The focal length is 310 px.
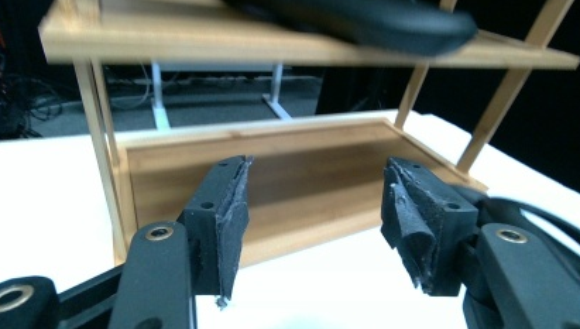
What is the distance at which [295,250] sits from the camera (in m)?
0.290

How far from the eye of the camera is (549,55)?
0.306 metres

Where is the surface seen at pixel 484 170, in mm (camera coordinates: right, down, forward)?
(314, 9, 490)

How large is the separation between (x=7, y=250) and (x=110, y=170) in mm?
134

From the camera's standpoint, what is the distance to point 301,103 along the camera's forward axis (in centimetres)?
223.5

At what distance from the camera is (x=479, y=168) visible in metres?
0.490

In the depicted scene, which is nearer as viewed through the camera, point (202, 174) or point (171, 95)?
point (202, 174)

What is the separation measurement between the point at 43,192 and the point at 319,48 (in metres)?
0.308

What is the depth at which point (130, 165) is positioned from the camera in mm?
352

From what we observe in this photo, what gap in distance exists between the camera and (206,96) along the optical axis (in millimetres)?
2090

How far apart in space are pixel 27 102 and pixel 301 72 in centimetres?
188.0

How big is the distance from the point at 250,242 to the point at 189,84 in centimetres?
214.8

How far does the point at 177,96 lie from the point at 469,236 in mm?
2153

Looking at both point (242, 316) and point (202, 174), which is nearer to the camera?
point (242, 316)

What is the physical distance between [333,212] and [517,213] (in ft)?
0.579

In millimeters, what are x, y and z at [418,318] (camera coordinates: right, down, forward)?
(108, 129, 254)

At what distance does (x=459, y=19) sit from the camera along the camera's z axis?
18.3 centimetres

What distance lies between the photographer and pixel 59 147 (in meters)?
0.366

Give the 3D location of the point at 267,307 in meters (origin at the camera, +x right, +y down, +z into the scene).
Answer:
(-0.018, 0.113, 0.242)

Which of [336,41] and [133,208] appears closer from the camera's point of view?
[336,41]

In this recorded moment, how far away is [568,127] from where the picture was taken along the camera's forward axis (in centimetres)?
76.4

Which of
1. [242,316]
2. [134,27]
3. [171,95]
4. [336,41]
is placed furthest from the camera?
[171,95]

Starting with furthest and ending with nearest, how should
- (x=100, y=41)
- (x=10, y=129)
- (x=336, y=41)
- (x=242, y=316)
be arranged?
(x=10, y=129)
(x=242, y=316)
(x=336, y=41)
(x=100, y=41)
